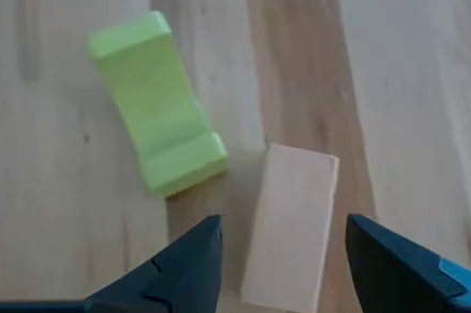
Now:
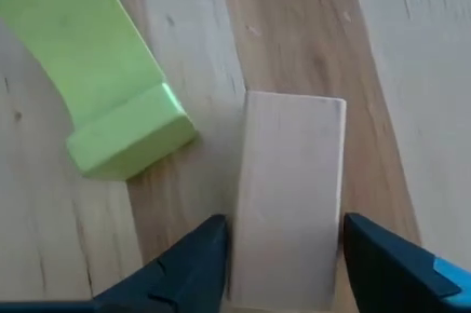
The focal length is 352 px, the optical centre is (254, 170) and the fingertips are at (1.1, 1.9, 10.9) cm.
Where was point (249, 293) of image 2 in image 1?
[257, 291]
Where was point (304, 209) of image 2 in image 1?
[300, 234]
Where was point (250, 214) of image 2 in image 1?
[263, 234]
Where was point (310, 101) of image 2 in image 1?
[313, 156]
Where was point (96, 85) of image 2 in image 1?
[159, 126]
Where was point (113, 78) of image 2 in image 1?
[172, 122]
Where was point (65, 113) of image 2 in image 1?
[128, 141]
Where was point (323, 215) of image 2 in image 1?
[315, 239]
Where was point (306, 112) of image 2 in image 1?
[309, 164]
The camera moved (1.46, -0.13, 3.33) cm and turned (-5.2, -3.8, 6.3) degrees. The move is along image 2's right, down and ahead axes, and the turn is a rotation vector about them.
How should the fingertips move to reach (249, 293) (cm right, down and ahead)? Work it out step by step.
Match in image 1: (257, 291)
Lens distortion: small
With the camera's turn undone = (257, 291) rotated by (5.2, 3.8, -6.3) degrees = (291, 254)
Parallax in x = 291 − 249 = 42 px
Pixels from centre = 291 − 254 = 37 px
Depth = (focal length × move right − pixels from centre × move ahead) ÷ parallax = (352 × 1.46 − 37 × 3.33) ÷ 42 = (513.92 − 123.21) ÷ 42 = 390.71 ÷ 42 = 9.3 cm
Right of the camera = (x − centre x) × depth ÷ focal length = (249 − 254) × 9.3 ÷ 352 = -0.1 cm
Down from the camera = (y − centre y) × depth ÷ focal length = (293 − 170) × 9.3 ÷ 352 = 3.2 cm
Offset = (right, down, depth) − fingertips = (-0.1, 3.2, 9.3) − (1.1, 1.9, 10.9) = (-1.2, 1.3, -1.6) cm
Is that point where the fingertips would close? yes
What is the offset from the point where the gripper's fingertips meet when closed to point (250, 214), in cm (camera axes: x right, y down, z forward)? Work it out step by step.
Match in image 1: (263, 234)
Lens distortion: small
With the camera's turn undone = (263, 234) rotated by (5.2, 3.8, -6.3) degrees = (291, 199)
Parallax in x = 291 − 250 = 41 px
Pixels from centre = 291 − 254 = 37 px
Depth = (focal length × move right − pixels from centre × move ahead) ÷ parallax = (352 × 1.46 − 37 × 3.33) ÷ 41 = (513.92 − 123.21) ÷ 41 = 390.71 ÷ 41 = 9.5 cm
Right of the camera = (x − centre x) × depth ÷ focal length = (250 − 254) × 9.5 ÷ 352 = -0.1 cm
Down from the camera = (y − centre y) × depth ÷ focal length = (214 − 170) × 9.5 ÷ 352 = 1.2 cm
Offset = (right, down, depth) − fingertips = (-0.1, 1.2, 9.5) − (1.1, 1.9, 10.9) = (-1.2, -0.7, -1.4) cm
Is that point where the fingertips would close? maybe
